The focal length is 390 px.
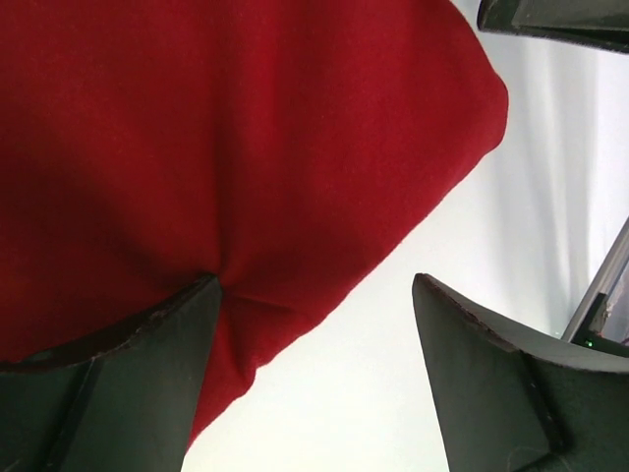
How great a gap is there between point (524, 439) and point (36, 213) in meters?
0.14

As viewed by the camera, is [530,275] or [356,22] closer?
[356,22]

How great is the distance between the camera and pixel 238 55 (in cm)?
13.2

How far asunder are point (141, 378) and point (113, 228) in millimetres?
56

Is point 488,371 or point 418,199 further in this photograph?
point 418,199

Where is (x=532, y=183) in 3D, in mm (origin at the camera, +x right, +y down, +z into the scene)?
(190, -48, 337)

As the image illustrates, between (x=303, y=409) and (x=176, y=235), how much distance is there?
0.12 meters

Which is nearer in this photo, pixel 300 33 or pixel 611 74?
pixel 300 33

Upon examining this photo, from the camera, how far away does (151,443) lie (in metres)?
0.09

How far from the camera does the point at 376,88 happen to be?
0.17 meters

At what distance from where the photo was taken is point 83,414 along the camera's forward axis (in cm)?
6.3

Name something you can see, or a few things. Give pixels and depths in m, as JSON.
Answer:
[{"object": "red cloth", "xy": [246, 177], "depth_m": 0.142}]

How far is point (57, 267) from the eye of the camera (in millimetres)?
114

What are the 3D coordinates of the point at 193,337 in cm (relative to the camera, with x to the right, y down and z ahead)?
(-4.0, 3.2, 11.7)

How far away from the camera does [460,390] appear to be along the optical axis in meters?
0.10

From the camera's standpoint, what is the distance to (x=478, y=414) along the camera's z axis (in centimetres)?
8.9

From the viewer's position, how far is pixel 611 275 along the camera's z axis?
62.0cm

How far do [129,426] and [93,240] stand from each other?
0.209 feet
